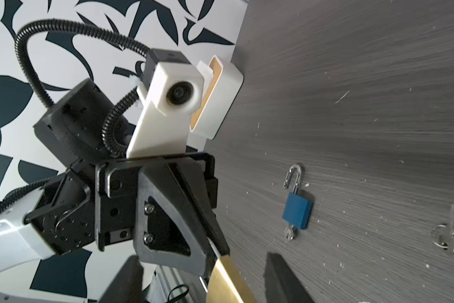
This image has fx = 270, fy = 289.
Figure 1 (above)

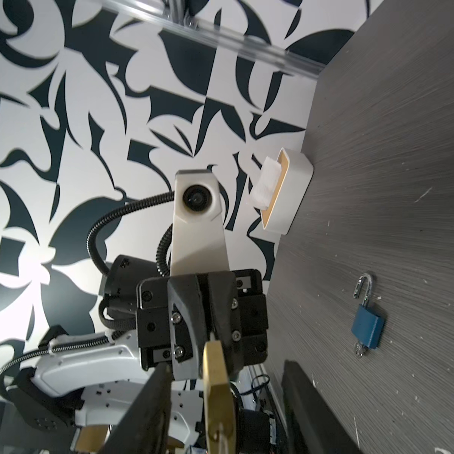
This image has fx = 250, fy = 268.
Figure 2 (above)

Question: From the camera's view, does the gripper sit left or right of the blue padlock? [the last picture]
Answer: left

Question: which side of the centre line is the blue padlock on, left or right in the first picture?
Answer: right

